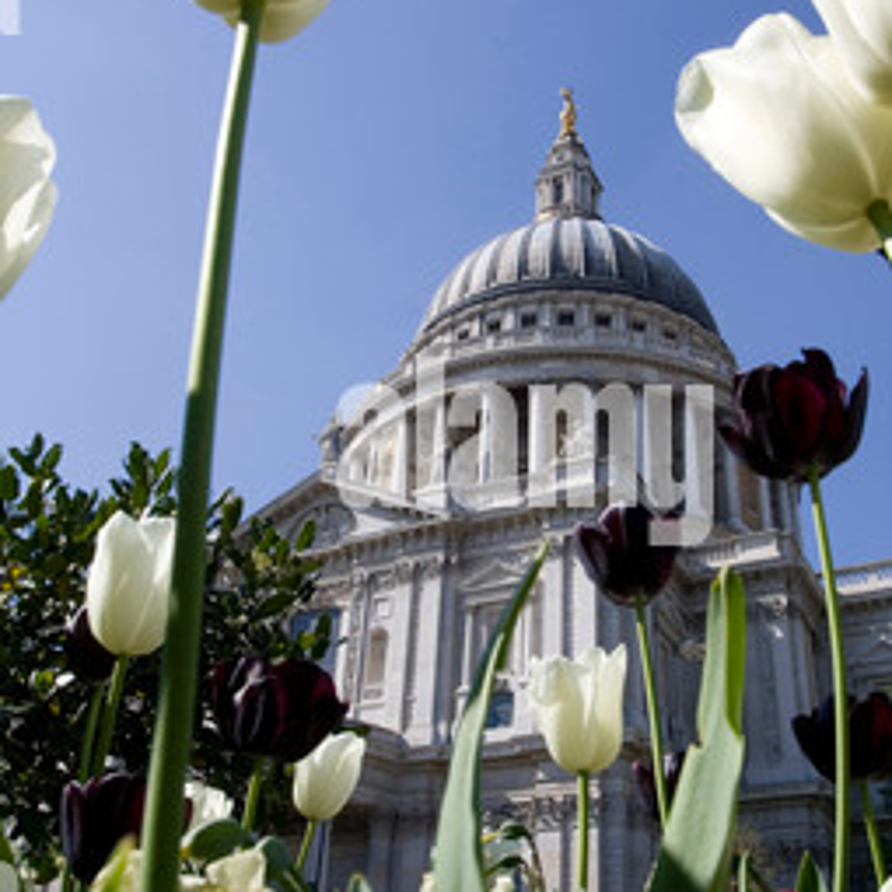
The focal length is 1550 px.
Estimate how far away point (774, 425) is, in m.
0.693
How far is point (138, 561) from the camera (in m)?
0.706
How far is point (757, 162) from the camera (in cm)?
49.6
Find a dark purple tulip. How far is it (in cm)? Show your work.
Pixel: (795, 418)
Edge pixels: (722, 435), (865, 404)
Size in pixels = √((865 − 722)² + (435 − 404)²) = 146 px
True size ≈ 6.6 cm
Depth = focal length × true size ÷ size in pixels = 1550 × 6.6 ÷ 146 = 70.1 cm
